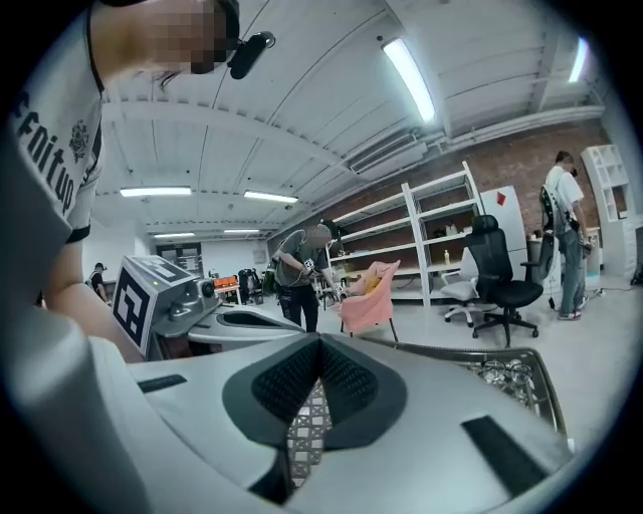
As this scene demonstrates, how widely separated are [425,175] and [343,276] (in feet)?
7.777

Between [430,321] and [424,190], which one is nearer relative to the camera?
[430,321]

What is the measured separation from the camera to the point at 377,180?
2776 millimetres

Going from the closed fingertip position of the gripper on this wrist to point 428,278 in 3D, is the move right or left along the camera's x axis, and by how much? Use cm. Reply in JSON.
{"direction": "right", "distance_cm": 157.4}

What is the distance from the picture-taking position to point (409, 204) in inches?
79.91

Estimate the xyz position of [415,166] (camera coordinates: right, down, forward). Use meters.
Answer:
(1.658, -1.638, 2.245)

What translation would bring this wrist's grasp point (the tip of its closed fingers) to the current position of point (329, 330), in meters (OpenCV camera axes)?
(0.084, 0.946, 1.821)

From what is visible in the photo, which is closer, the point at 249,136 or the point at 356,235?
the point at 249,136

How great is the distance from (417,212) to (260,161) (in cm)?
269.2

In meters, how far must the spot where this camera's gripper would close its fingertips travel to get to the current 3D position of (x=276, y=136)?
2.228

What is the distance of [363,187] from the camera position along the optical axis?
3045mm

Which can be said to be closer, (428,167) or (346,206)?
(428,167)

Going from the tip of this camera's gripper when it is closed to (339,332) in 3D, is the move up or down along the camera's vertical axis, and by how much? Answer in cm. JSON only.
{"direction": "down", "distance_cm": 92.9}

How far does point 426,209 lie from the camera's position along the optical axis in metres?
2.286

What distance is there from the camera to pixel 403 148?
188.3 centimetres

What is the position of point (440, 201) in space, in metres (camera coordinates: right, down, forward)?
(1.967, -0.936, 2.091)

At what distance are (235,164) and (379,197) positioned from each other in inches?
107.45

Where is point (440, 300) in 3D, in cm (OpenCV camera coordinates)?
(180.4, 67.5, 194.8)

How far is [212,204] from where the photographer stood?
2.974 meters

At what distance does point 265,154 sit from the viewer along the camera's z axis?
1.996m

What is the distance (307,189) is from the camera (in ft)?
10.848

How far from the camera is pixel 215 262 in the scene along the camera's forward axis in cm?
409.7

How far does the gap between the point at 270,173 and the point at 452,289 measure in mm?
3282

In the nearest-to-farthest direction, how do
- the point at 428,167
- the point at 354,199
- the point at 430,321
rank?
1. the point at 430,321
2. the point at 428,167
3. the point at 354,199

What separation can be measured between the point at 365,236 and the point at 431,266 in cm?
146.4

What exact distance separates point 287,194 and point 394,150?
247.3 cm

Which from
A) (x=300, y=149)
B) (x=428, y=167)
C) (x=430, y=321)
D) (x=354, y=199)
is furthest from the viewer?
(x=354, y=199)
